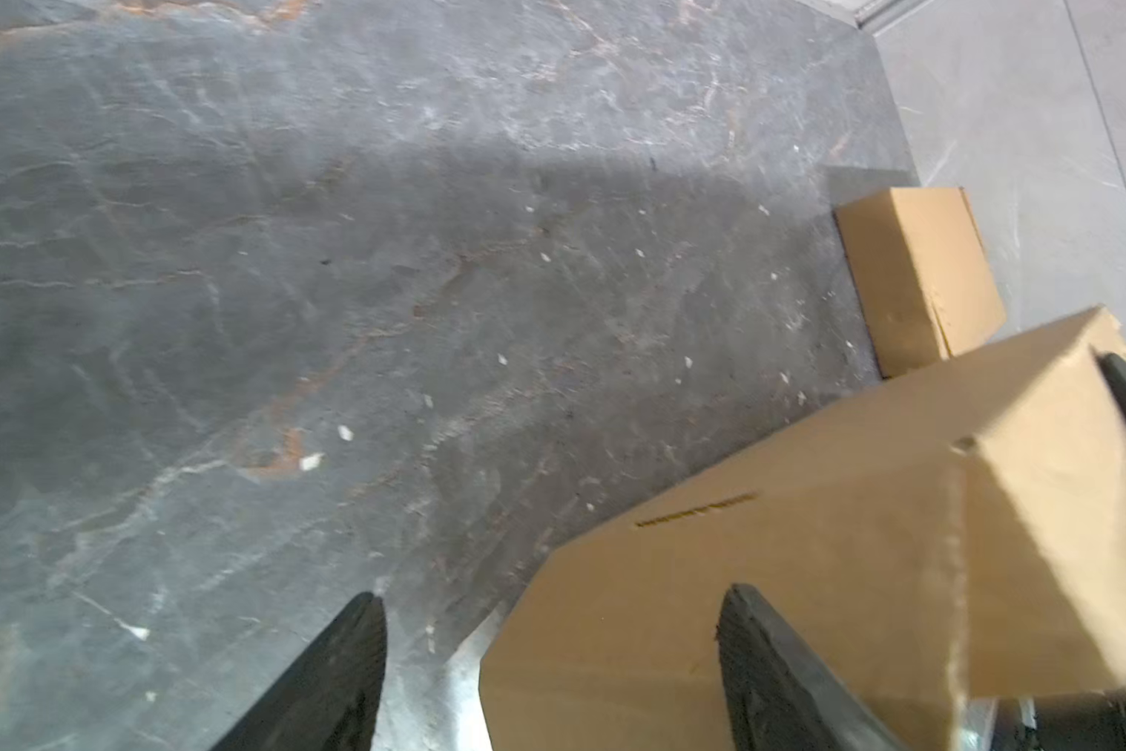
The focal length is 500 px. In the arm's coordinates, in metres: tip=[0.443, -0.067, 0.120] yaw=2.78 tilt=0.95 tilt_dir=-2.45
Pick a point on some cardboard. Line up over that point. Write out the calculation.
Cardboard: at (934, 524)
Where the gripper would land: (381, 575)
Offset right in the picture ≈ 0.067 m
Offset up in the picture ≈ 0.017 m
Picture right, in the arm's axes = (cos(yaw), sin(yaw)) = (cos(2.78), sin(2.78)) = (-0.935, 0.354)
Picture up, in the arm's axes = (-sin(yaw), cos(yaw)) = (-0.354, -0.935)
Move = offset right × picture right + offset up × picture up = 0.067 × (-0.935, 0.354) + 0.017 × (-0.354, -0.935) = (-0.069, 0.008) m
Target = tip + move = (0.443, -0.067) + (-0.069, 0.008) = (0.374, -0.059) m
Distance to move = √((-0.069)² + 0.008²) = 0.069 m
Already lined up (within 0.02 m)? 0.069 ≥ 0.02, so no
